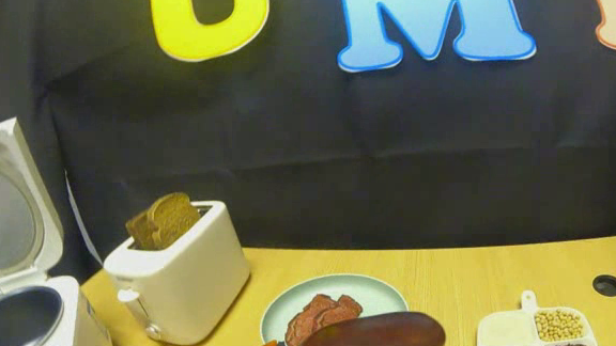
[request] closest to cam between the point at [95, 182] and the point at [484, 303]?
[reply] Closer: the point at [484, 303]
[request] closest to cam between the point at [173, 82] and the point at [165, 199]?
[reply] Closer: the point at [165, 199]
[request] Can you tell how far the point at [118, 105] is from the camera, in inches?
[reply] I'd estimate 27.2 in.
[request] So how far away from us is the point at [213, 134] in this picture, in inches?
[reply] About 27.4 in.
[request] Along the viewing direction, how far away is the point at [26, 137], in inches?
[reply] Maybe 26.2 in.
